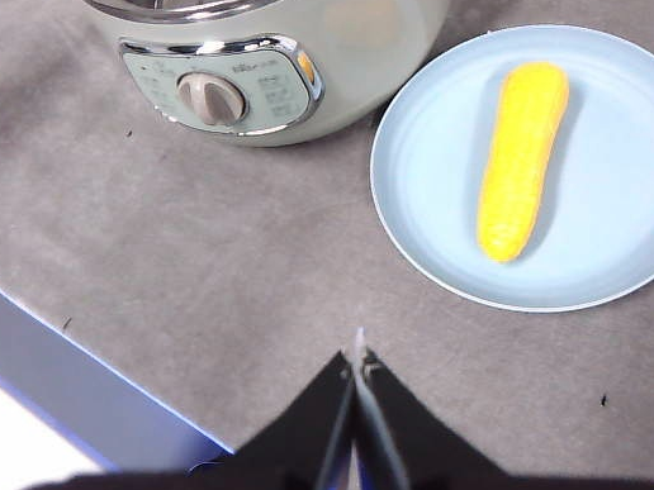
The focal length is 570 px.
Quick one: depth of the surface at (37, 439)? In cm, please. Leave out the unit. 38.8
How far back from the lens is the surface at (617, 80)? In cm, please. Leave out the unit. 36.7
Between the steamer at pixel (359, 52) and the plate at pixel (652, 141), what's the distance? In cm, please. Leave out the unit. 19.0
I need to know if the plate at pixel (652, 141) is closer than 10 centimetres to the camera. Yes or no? no
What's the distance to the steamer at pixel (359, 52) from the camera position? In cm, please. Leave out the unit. 34.6
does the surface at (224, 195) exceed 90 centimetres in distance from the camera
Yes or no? no
